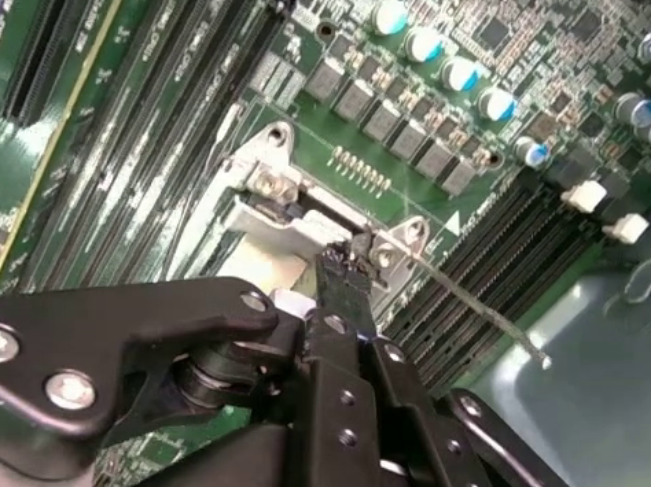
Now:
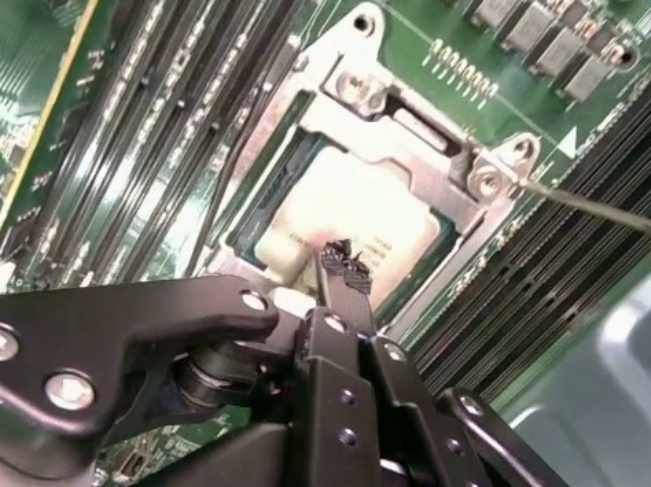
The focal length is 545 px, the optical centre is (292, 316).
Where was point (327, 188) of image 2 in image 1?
[253, 262]
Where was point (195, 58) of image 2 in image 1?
[141, 162]
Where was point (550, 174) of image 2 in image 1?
[440, 248]
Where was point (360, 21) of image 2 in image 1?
[275, 132]
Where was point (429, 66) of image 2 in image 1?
[333, 166]
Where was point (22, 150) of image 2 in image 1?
[4, 232]
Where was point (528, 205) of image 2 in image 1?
[423, 273]
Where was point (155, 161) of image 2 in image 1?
[112, 239]
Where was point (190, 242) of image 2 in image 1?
hidden
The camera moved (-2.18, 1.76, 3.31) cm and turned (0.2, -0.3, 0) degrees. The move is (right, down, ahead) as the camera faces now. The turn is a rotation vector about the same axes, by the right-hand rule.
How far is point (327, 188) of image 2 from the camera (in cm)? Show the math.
In image 1: (253, 262)
Lens distortion: small
Without the rotation = (253, 262) rotated by (-0.2, 0.3, 0) degrees = (256, 264)
Parallax in y = 264 - 188 = 76 px
Pixels from centre = 264 - 316 = -52 px
Depth = (focal length · move down - pixels from centre · move ahead) / parallax = (545 · 1.76 - (-52) · 3.31) / 76 = (959.2 - (-172.12)) / 76 = 1131.32 / 76 = 14.9 cm
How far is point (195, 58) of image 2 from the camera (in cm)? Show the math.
In image 1: (141, 162)
Lens distortion: small
Without the rotation = (141, 162) rotated by (-0.2, 0.3, 0) degrees = (144, 164)
Parallax in y = 164 - 58 = 106 px
Pixels from centre = 164 - 316 = -152 px
Depth = (focal length · move down - pixels from centre · move ahead) / parallax = (545 · 1.76 - (-152) · 3.31) / 106 = (959.2 - (-503.12)) / 106 = 1462.32 / 106 = 13.8 cm
